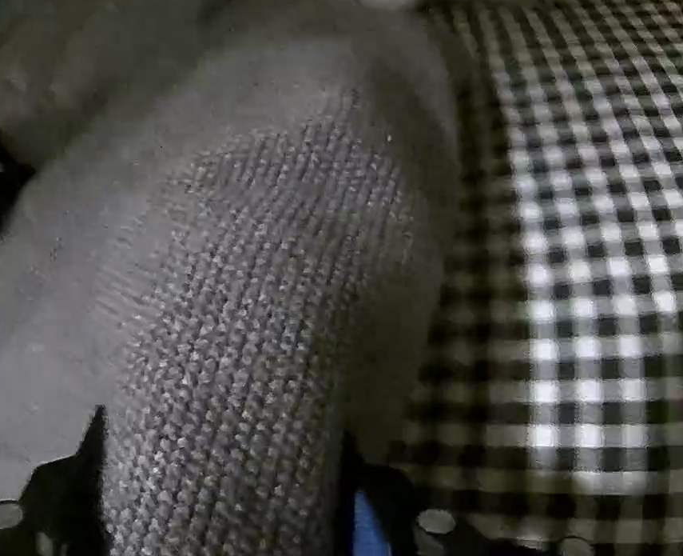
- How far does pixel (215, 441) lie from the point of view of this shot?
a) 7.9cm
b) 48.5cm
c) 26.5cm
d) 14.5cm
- a)
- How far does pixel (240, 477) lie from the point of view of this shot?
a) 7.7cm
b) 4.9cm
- a)
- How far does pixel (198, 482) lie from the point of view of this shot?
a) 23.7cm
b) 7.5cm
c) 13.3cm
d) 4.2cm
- b)
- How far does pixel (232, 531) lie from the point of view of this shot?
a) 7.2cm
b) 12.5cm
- a)
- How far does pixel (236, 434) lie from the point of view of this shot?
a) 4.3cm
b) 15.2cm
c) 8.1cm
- c)
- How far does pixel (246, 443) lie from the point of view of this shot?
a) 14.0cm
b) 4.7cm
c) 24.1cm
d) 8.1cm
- d)
